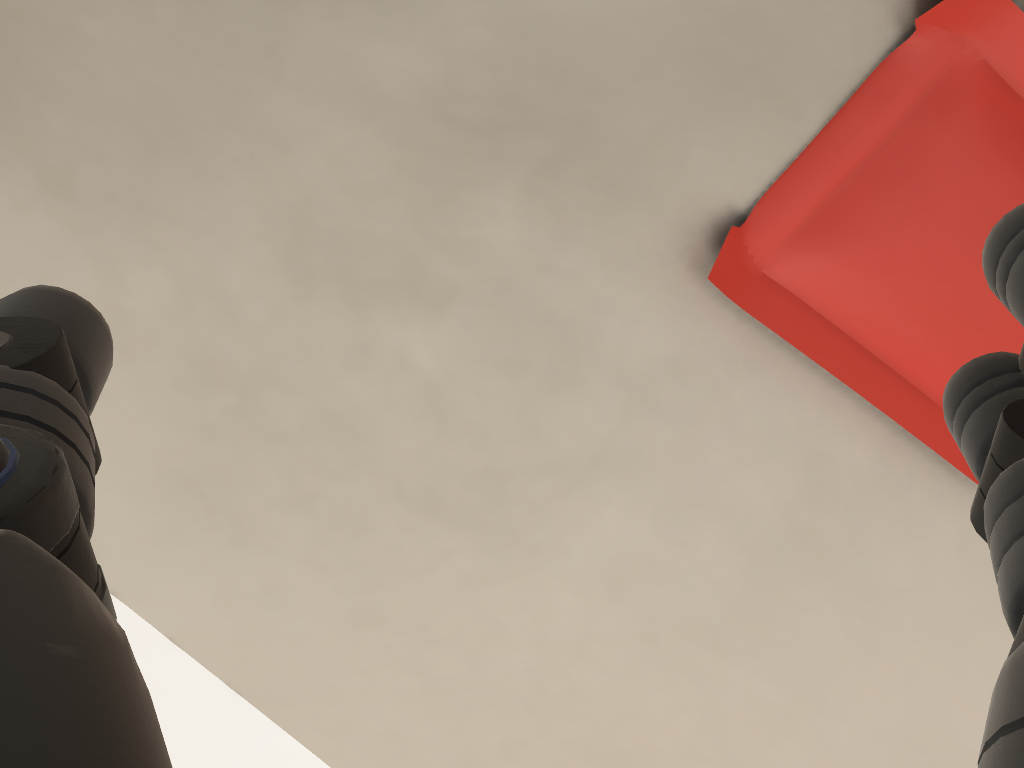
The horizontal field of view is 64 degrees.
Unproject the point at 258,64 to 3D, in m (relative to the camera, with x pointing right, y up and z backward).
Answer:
(-0.087, 0.109, -0.278)

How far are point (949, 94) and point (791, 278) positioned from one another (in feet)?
0.258

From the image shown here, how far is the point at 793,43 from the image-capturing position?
27.4cm

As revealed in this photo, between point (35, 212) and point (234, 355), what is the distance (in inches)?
3.47

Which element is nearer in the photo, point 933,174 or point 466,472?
point 933,174

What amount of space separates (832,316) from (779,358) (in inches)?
1.08

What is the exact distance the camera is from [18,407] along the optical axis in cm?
10.9

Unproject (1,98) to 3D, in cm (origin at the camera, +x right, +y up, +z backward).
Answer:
(-17.9, 10.0, -28.4)

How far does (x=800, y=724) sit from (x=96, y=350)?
0.416 metres

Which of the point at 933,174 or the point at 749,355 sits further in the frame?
the point at 749,355

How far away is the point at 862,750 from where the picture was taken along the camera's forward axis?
1.463 feet

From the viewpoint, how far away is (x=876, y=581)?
38.8 cm

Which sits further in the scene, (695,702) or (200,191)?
(695,702)

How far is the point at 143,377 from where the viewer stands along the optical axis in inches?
13.29

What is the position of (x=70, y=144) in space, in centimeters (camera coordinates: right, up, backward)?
(-15.8, 8.6, -29.2)

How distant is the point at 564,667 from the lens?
417mm

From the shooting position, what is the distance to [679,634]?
1.329ft

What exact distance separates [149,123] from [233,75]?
0.036 metres

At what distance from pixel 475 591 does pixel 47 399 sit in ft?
0.976

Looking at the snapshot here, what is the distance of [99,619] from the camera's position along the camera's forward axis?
3.13 inches

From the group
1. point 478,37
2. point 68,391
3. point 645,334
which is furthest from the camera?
point 645,334

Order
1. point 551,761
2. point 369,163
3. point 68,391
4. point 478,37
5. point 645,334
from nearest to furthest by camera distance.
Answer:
point 68,391 → point 478,37 → point 369,163 → point 645,334 → point 551,761

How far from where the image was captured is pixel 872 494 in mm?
363
